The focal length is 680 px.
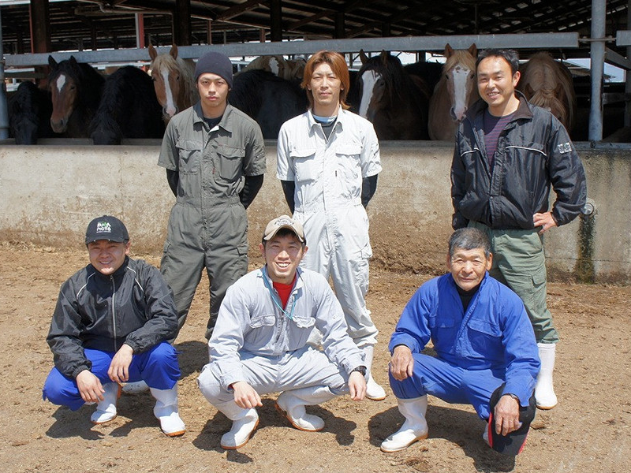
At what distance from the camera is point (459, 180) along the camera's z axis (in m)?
2.96

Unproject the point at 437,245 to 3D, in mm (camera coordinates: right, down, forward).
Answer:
(909, 68, 5080)

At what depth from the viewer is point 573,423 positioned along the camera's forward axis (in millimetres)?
2753

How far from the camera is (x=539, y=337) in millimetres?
2922

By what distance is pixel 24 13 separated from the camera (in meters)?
15.2

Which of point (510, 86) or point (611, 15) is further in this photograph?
point (611, 15)

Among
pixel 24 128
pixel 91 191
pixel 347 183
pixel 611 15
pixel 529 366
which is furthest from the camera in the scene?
pixel 611 15

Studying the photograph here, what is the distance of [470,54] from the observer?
5.80 metres

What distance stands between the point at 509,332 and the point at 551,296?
2224mm

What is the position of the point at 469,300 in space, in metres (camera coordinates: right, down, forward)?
(0.59, 0.25, 2.60)

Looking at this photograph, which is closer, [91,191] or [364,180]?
[364,180]

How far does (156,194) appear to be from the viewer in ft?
18.8

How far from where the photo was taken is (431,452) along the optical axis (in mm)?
2538

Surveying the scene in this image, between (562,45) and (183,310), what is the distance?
342 cm

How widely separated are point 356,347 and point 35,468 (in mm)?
1281

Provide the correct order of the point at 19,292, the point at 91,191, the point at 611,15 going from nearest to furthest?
the point at 19,292, the point at 91,191, the point at 611,15

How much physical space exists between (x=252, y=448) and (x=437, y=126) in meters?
4.71

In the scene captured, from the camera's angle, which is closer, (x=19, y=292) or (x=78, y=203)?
(x=19, y=292)

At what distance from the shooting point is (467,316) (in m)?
2.57

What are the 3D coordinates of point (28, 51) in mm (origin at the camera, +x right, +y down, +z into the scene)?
(-9107, -5877, 21854)

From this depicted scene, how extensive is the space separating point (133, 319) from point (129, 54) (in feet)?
13.8

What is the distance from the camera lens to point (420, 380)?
2564 mm

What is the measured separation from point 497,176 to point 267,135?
192 inches
